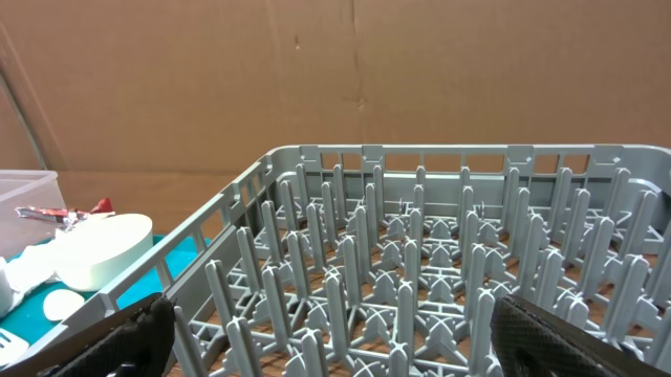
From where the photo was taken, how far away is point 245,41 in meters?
0.595

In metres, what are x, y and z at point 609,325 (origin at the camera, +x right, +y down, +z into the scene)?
(0.216, 0.108, 0.262)

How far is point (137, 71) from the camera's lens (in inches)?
27.11

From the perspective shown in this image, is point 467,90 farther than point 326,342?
Yes

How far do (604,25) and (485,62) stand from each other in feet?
0.491

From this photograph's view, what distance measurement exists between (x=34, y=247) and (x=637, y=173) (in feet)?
2.507

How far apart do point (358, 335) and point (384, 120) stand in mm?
385

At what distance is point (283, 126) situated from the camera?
64.6cm

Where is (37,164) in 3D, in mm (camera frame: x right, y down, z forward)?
(-799, -60, 911)

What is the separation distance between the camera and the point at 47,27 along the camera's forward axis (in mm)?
709

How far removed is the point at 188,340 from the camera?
244 mm

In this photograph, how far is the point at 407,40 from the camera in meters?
0.524

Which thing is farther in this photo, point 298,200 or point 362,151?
point 298,200

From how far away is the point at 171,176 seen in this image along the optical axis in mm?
740

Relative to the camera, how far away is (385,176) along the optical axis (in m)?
0.473

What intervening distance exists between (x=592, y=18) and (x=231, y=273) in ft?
1.874

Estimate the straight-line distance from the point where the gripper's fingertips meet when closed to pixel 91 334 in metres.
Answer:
0.056

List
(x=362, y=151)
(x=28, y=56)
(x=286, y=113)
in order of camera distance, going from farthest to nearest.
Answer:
(x=28, y=56) → (x=286, y=113) → (x=362, y=151)

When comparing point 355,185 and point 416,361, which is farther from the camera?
point 355,185

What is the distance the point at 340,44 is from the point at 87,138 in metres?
0.668

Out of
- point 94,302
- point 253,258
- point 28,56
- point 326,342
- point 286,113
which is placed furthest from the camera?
point 28,56

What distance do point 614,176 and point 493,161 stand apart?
13.5cm

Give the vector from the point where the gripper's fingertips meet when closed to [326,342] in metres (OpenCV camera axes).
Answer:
(-0.005, 0.099, 0.196)

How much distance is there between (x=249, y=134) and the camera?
2.211 feet

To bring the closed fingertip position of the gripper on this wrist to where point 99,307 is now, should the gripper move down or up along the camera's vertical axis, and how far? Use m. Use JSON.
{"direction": "down", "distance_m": 0.051}

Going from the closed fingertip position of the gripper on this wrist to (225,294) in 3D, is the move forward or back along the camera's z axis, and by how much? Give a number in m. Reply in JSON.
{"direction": "forward", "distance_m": 0.196}

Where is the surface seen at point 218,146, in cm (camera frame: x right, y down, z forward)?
(-23.7, -8.5, 70.8)
